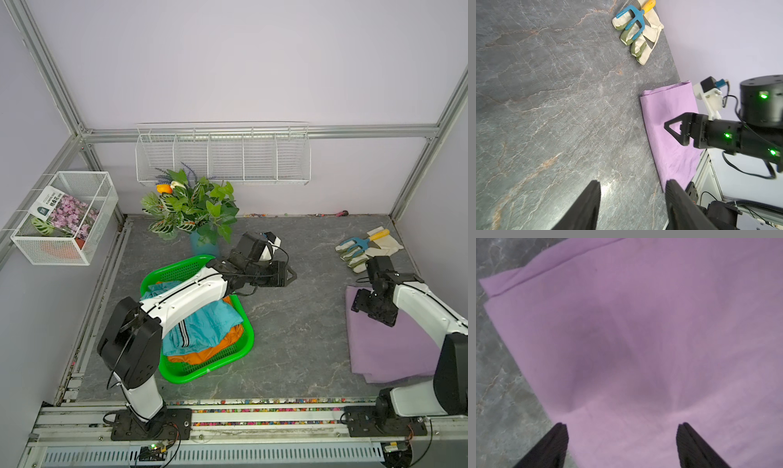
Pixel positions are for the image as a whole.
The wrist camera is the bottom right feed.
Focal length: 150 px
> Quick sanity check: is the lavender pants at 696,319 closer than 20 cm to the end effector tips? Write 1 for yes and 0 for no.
1
